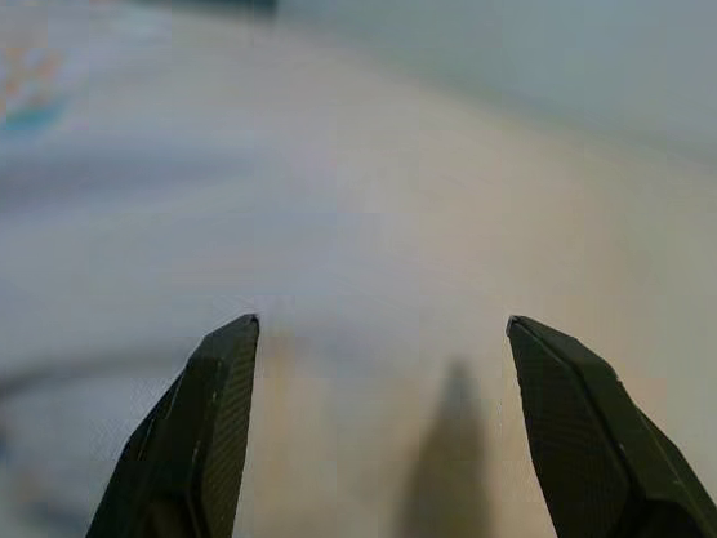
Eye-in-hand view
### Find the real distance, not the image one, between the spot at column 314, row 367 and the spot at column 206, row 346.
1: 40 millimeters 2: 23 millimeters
1

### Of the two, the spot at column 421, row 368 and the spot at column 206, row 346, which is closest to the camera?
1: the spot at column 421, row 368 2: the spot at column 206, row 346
2

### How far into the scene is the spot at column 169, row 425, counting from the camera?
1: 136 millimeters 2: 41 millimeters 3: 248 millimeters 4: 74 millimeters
4

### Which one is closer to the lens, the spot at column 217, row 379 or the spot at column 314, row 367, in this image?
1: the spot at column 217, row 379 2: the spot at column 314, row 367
1

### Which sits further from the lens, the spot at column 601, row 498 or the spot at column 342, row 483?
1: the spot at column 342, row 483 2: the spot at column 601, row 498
1

